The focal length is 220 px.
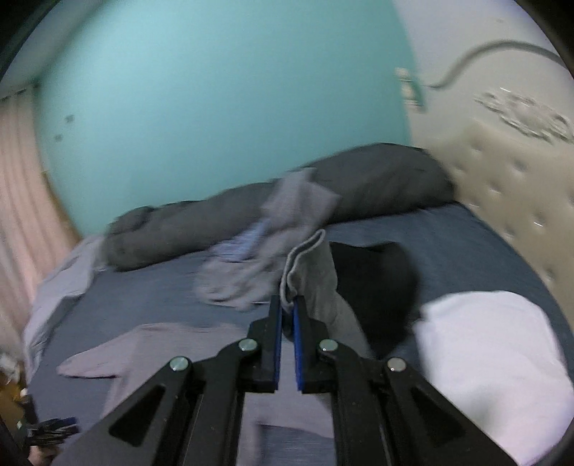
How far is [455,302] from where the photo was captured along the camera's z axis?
0.994 feet

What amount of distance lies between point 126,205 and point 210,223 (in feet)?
3.086

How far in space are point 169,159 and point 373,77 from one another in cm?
120.8

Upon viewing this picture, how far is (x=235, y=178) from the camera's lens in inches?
44.99

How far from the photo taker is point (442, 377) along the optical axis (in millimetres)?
223

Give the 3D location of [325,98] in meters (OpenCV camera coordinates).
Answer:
(0.194, -0.721, 0.886)

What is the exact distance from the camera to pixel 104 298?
33.27 inches

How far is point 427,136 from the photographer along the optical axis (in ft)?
2.475

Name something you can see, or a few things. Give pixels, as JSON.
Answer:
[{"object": "tufted headboard", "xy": [509, 186]}]

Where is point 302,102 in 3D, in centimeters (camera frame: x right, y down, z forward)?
(7.9, -70.4, 91.1)

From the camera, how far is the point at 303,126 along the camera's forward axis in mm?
979

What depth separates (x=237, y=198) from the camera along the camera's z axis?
0.942 m

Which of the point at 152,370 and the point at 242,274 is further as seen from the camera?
the point at 242,274

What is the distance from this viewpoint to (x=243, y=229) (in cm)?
86.7

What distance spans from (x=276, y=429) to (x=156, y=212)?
1174 mm

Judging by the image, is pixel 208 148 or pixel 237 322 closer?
pixel 237 322

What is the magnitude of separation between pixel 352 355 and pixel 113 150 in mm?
1710

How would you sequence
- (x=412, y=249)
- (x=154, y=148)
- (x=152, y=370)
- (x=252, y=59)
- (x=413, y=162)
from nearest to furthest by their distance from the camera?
1. (x=152, y=370)
2. (x=412, y=249)
3. (x=413, y=162)
4. (x=252, y=59)
5. (x=154, y=148)
